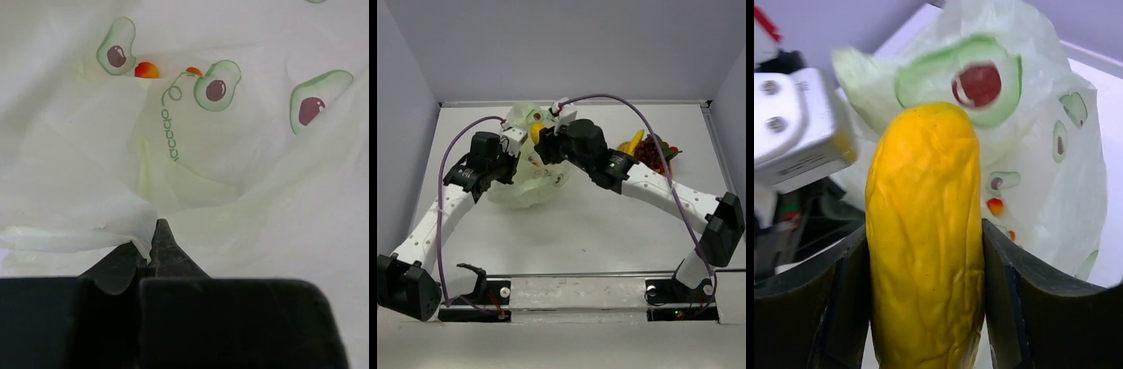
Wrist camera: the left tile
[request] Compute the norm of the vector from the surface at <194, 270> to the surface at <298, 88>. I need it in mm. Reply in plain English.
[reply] Close to 304 millimeters.
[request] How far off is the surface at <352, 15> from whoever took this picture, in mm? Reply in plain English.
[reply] Approximately 331 millimeters.
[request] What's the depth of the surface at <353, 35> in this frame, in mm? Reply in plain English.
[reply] About 341 millimeters from the camera.
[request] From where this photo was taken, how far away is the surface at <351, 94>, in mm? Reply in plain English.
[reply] Roughly 345 millimeters.
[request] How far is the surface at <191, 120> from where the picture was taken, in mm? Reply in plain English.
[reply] Depth: 313 millimeters.
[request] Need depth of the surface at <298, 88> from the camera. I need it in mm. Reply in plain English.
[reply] Roughly 333 millimeters.
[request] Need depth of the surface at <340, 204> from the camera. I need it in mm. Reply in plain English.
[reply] Approximately 345 millimeters.
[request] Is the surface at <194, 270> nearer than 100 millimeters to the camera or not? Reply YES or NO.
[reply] YES.
